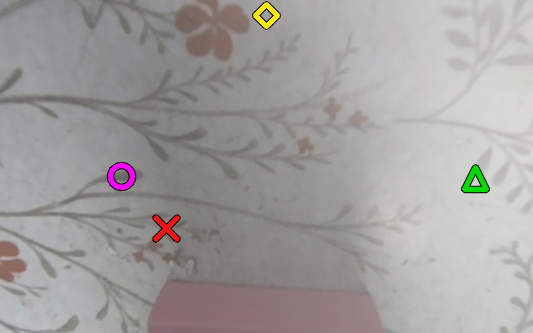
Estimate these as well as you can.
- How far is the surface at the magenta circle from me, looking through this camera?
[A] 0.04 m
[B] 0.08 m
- [B] 0.08 m
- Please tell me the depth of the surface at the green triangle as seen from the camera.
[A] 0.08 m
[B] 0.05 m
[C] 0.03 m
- [A] 0.08 m
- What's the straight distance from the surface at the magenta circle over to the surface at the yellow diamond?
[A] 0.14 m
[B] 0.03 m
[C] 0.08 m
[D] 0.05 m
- [D] 0.05 m
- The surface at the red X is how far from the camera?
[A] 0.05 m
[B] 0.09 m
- [B] 0.09 m
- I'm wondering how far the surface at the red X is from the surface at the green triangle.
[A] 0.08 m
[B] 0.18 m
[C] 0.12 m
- [A] 0.08 m
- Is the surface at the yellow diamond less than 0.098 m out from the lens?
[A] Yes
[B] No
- [A] Yes
